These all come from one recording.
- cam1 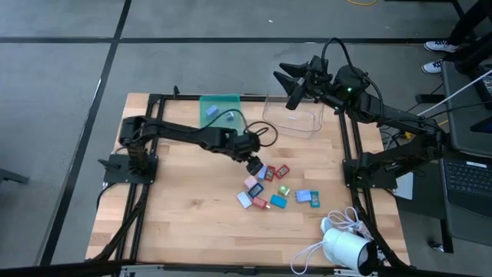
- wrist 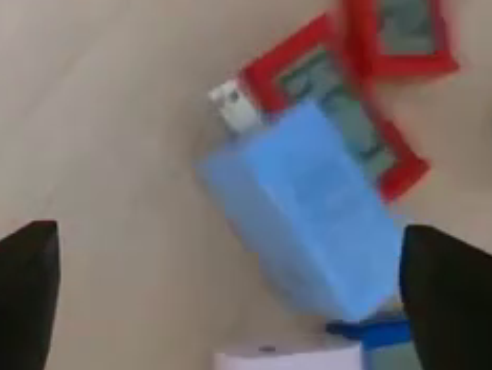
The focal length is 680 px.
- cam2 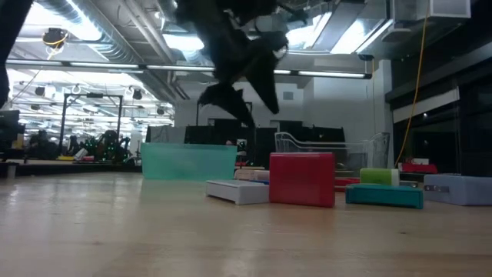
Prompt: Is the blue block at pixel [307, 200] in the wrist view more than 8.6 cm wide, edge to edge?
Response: no

